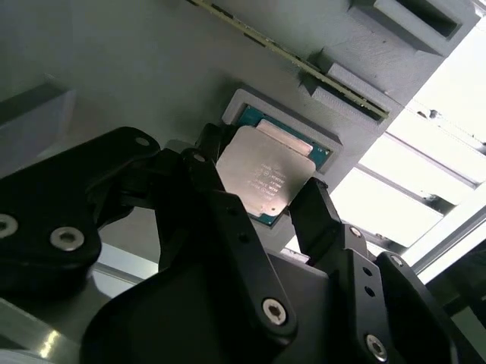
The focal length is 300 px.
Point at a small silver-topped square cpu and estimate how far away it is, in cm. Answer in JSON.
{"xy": [260, 170], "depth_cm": 14.7}
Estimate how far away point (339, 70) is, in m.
0.113
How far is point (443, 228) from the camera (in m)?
0.189
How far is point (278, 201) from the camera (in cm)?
15.6
